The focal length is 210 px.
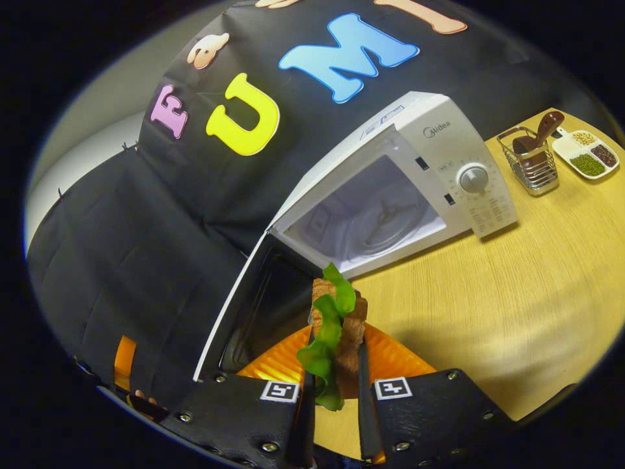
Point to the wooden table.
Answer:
(534, 293)

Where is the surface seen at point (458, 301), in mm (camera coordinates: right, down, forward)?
(196, 105, 222)

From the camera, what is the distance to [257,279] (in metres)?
0.297

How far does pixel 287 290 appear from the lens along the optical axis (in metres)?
0.327

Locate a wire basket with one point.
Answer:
[531, 166]

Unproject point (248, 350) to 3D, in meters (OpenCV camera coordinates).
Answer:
(-0.081, 0.156, 0.210)

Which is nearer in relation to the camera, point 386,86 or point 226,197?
point 386,86

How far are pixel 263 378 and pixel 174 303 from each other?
1439mm

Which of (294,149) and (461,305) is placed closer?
(461,305)

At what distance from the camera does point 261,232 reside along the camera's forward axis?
0.902 meters

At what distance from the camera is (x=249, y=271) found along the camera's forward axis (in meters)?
0.294

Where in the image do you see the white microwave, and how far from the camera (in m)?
(437, 146), 0.186 m

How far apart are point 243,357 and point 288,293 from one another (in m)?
0.144

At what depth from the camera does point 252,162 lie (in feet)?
2.311

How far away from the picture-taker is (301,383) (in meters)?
0.072

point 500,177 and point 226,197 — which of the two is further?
point 226,197

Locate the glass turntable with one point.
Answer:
[381,221]

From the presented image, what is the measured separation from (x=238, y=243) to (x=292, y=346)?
2.935ft

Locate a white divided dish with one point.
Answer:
[593,154]

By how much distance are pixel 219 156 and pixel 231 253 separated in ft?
1.643

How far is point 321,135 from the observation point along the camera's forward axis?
0.573 metres

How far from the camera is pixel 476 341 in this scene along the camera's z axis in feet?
0.529
